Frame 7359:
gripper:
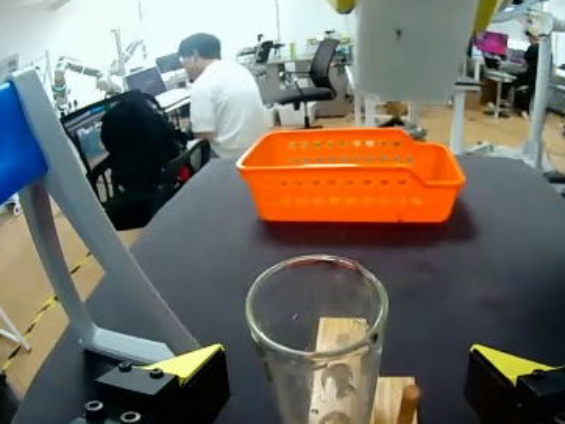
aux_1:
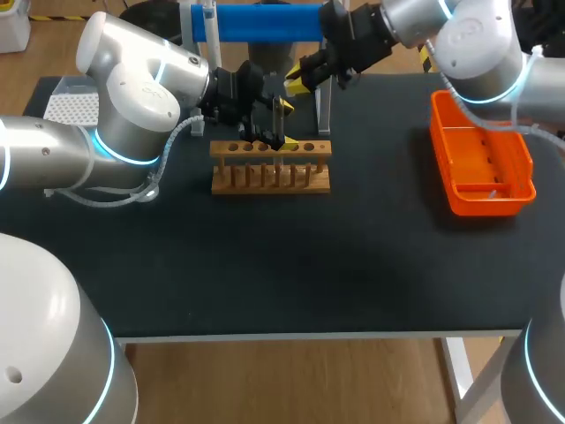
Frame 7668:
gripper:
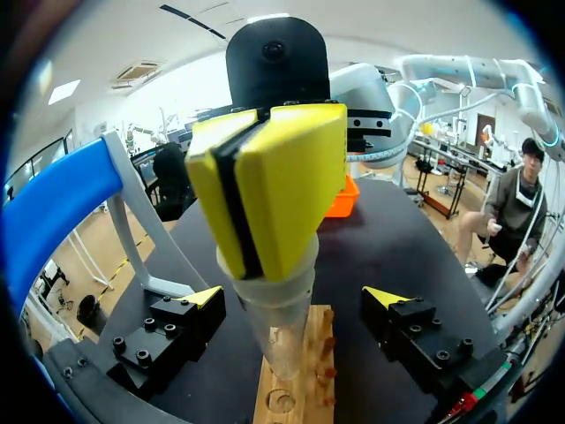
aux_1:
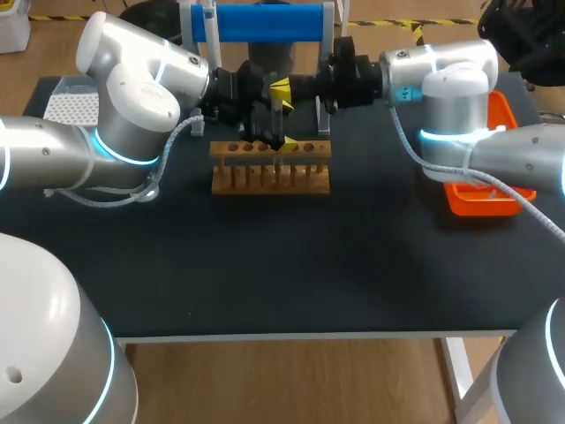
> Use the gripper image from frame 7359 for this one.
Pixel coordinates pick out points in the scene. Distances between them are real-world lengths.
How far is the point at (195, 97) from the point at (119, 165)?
614 mm.
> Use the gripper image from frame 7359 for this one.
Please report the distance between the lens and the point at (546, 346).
210 mm.
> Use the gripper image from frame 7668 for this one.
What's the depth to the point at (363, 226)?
405 mm.
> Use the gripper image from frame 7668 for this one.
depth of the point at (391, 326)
66 mm.
